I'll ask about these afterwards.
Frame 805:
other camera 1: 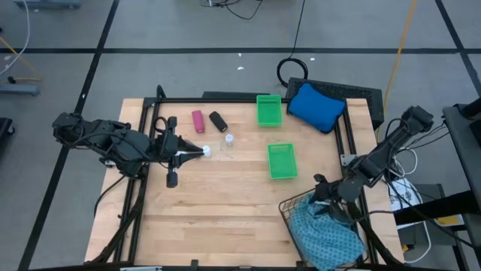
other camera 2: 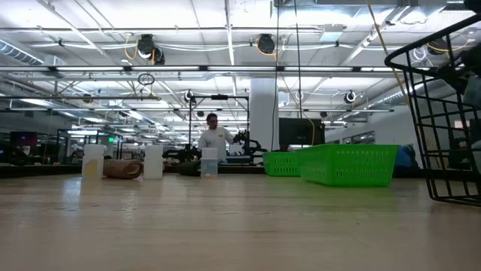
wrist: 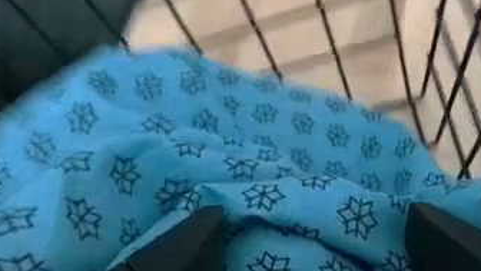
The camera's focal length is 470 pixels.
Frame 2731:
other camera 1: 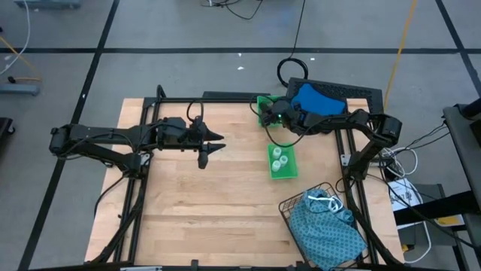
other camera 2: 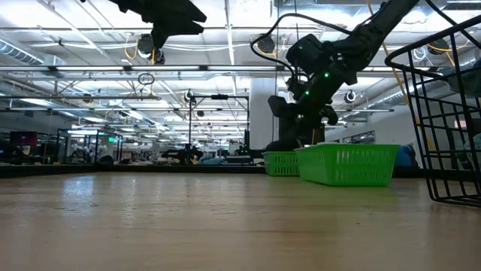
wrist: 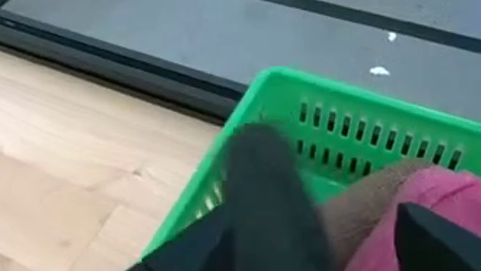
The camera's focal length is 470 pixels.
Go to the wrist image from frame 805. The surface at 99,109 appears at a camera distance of 14.4 cm.
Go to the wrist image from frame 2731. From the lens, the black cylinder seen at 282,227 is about 13.2 cm away.
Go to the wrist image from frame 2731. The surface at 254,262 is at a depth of 12.4 cm.
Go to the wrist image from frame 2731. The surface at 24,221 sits 24.0 cm from the camera.
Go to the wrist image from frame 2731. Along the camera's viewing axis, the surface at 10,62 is 31.6 cm out.
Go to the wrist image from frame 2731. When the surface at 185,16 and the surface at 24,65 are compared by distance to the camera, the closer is the surface at 24,65.
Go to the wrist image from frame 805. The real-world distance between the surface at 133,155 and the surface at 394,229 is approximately 6.7 cm.
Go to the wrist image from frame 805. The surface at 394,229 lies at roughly 11.0 cm from the camera.
